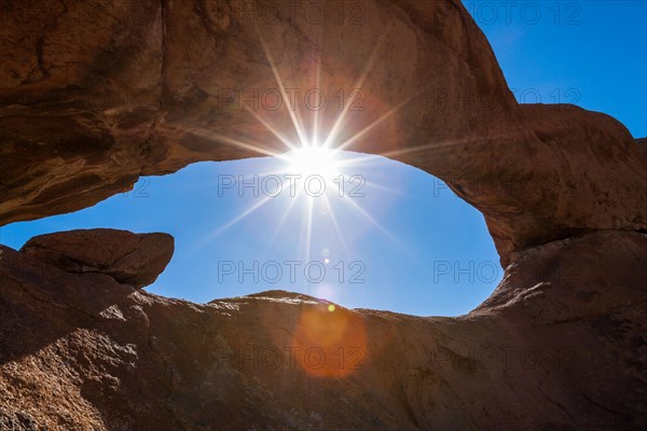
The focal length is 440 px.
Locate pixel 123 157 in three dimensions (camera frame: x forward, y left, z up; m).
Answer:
(4.96, 2.24, 0.65)

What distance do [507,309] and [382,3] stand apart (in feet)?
16.4

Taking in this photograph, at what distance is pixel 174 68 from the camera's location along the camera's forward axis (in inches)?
168

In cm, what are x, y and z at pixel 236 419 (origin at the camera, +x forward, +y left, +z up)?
(364, 71, -168)

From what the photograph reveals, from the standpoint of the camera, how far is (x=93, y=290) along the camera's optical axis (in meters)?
4.31

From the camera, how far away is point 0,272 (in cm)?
374

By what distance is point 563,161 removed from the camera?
8812mm

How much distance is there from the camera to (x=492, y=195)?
8.49 m

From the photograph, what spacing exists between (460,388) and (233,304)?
2843 mm

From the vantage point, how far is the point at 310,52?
5.02 meters

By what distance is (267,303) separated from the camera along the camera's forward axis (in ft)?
17.7

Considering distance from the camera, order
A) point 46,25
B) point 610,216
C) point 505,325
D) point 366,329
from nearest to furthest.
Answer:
1. point 46,25
2. point 366,329
3. point 505,325
4. point 610,216

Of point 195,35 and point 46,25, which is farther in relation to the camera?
point 195,35

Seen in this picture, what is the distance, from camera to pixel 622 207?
9.02 metres

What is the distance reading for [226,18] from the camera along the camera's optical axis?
4328 mm

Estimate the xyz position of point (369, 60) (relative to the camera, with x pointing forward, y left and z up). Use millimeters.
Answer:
(5477, -567, 1914)

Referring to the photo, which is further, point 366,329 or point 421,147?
point 421,147

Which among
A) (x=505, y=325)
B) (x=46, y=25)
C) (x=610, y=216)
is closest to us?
(x=46, y=25)

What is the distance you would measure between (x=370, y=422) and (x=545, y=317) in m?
4.08

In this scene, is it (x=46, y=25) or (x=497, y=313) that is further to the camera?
(x=497, y=313)

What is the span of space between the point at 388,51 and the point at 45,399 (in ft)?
16.5

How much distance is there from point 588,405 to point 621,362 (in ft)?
3.66

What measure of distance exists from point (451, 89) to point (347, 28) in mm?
2119
